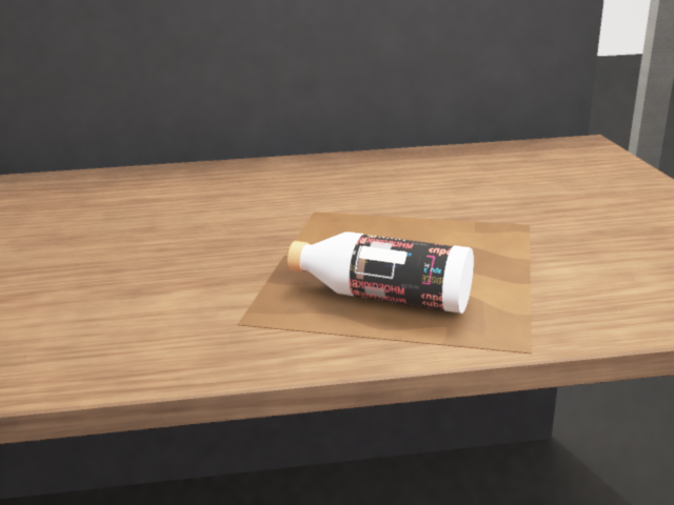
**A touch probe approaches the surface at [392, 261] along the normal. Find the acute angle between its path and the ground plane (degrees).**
43°.

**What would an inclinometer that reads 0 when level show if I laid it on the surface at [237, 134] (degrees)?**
90°.

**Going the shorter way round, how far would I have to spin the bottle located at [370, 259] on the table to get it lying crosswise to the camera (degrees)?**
21°.

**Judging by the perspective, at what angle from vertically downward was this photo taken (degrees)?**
65°.

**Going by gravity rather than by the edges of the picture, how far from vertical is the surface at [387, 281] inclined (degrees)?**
6°.

